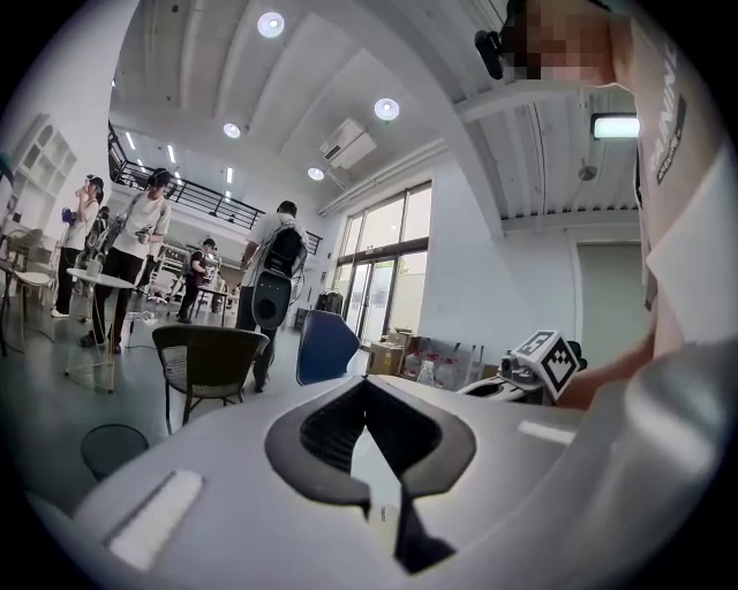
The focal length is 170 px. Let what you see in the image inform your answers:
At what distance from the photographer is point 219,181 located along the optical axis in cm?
460.5

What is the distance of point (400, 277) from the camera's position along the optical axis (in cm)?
396.5

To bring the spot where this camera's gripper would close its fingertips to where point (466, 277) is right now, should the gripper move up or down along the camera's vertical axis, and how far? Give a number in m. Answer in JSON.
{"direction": "up", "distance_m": 0.313}

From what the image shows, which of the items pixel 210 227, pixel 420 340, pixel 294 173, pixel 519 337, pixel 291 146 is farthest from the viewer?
pixel 294 173

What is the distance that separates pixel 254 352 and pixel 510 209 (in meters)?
3.193

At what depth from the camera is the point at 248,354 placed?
62.9 centimetres

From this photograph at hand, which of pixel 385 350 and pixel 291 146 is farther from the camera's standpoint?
pixel 291 146

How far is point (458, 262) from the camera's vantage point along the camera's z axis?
2731 millimetres

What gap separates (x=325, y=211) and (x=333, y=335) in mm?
6343

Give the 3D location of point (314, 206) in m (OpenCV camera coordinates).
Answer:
(-2.008, -3.319, 6.137)

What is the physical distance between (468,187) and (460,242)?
122.3 cm

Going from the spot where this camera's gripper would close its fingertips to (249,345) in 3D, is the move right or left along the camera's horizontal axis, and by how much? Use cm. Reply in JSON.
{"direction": "left", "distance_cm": 48.5}

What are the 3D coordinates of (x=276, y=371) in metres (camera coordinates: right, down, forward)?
(-1.092, 0.951, 1.865)

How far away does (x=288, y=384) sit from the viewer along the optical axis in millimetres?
1631

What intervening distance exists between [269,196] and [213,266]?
2904 mm

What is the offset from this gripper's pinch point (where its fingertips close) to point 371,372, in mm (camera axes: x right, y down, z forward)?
(74, 1206, 2494)

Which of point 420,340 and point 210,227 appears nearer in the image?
point 420,340

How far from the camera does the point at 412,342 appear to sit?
268.5cm

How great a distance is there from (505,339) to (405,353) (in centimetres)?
146.6

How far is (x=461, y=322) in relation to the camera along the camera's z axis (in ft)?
8.162

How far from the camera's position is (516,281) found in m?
2.036

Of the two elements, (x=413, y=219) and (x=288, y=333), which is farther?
(x=288, y=333)

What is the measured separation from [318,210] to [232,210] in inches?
121.29

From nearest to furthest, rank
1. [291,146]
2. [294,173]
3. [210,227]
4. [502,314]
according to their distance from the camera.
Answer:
[502,314] → [210,227] → [291,146] → [294,173]

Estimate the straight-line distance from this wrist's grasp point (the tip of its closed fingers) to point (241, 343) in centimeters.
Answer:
70.5

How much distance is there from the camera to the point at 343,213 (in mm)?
5859

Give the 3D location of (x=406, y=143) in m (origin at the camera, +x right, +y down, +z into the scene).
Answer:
(1.053, -3.970, 3.712)
